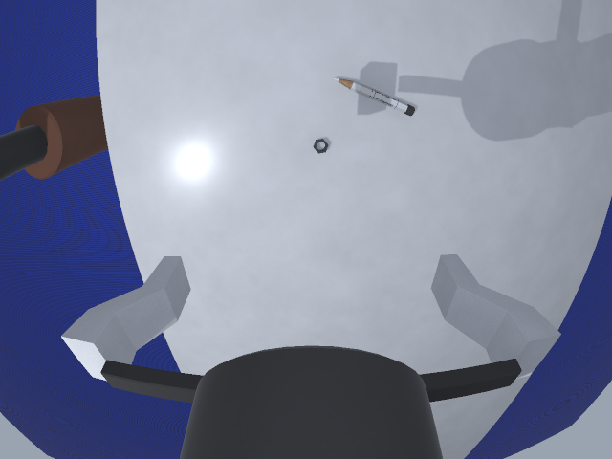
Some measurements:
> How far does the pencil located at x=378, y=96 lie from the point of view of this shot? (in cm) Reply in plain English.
About 26.7 centimeters from the camera.
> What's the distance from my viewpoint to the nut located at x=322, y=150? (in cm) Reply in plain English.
That's 29.2 centimeters.
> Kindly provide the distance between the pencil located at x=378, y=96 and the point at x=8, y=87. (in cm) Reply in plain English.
157.4 centimeters or so.
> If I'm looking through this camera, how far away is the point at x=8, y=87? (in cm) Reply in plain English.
79.4 centimeters, roughly.
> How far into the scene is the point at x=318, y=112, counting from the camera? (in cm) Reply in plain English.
28.1 centimeters or so.
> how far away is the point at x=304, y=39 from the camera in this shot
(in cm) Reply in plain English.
The point at x=304, y=39 sits about 24.9 centimeters away.
